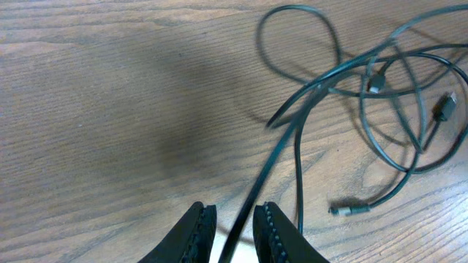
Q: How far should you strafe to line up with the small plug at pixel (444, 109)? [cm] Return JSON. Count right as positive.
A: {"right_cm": 24.4}
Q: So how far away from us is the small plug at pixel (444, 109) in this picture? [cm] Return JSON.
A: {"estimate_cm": 27.4}
